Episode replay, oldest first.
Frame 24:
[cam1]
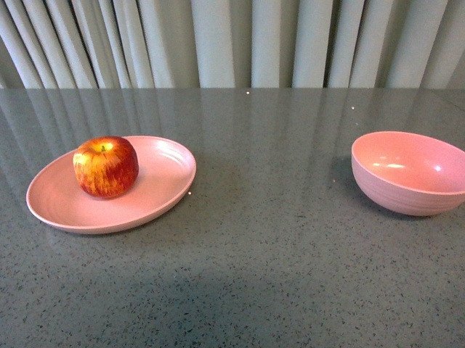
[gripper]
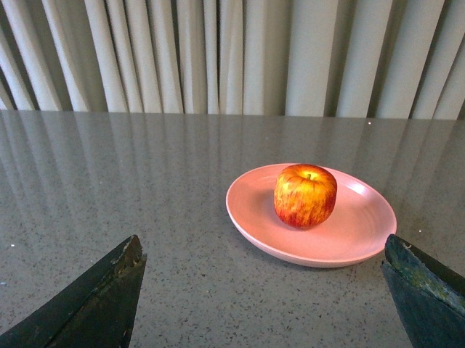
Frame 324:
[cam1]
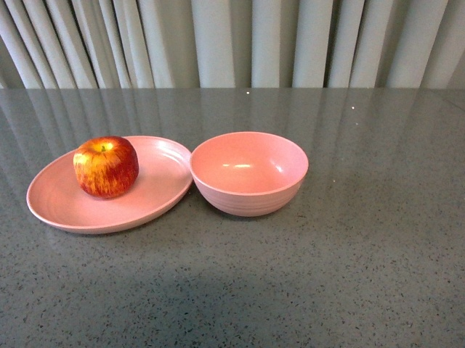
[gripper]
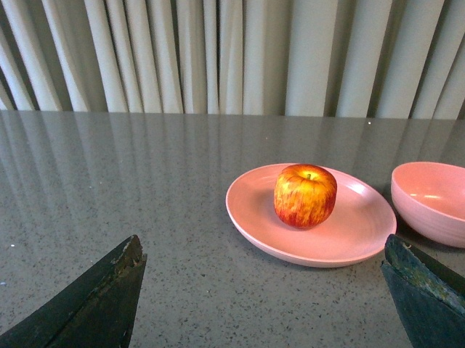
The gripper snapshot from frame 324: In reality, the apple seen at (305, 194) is 65 mm wide.
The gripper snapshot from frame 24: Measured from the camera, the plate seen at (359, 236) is 324 mm away.
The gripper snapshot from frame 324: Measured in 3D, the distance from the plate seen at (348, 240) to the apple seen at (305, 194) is 77 mm.
